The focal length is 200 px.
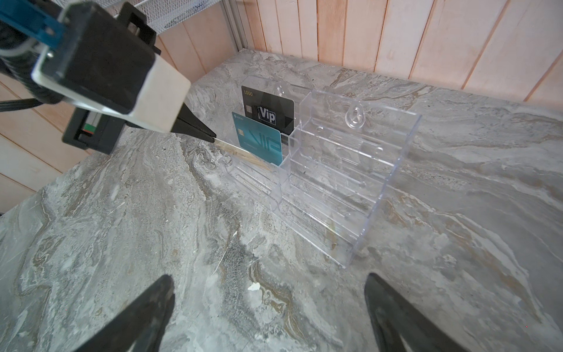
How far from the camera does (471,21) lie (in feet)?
0.873

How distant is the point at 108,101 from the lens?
7.9 centimetres

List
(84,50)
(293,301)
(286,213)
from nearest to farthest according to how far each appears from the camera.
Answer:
(84,50) → (293,301) → (286,213)

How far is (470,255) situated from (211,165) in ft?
1.061

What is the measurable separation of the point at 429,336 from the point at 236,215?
21.8cm

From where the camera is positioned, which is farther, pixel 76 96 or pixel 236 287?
pixel 236 287

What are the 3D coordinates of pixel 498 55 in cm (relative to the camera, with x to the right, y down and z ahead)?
(31.2, -14.8, 26.7)

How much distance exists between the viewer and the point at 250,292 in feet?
0.657

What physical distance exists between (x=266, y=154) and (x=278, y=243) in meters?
0.103

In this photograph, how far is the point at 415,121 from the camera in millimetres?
262

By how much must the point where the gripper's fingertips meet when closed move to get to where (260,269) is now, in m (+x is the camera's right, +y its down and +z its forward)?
(-0.007, 0.047, 0.117)

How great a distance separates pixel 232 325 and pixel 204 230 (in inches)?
4.27

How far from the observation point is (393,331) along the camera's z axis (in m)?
0.080

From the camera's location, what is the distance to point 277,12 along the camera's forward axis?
1.582ft

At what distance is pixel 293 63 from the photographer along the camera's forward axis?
1.510 feet

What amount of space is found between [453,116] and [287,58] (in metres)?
0.355

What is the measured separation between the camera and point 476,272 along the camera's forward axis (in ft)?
0.544

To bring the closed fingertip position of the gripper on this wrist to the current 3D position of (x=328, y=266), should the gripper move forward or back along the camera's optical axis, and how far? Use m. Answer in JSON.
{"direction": "forward", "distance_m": 0.102}

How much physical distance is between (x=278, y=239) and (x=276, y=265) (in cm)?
2.6

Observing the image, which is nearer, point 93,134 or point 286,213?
point 93,134

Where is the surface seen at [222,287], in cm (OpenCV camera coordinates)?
(-4.8, 11.6, 21.0)

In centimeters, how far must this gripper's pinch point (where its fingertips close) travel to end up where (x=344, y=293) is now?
12.4

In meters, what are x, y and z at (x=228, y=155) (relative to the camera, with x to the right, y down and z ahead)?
(-0.066, -0.026, 0.331)

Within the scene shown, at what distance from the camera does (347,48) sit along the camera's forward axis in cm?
40.9

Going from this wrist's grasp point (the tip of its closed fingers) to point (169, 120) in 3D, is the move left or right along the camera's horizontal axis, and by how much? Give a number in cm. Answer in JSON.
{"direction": "left", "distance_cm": 4.9}

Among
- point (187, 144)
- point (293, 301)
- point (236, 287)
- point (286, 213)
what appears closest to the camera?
point (293, 301)

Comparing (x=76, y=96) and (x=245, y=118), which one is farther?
(x=245, y=118)
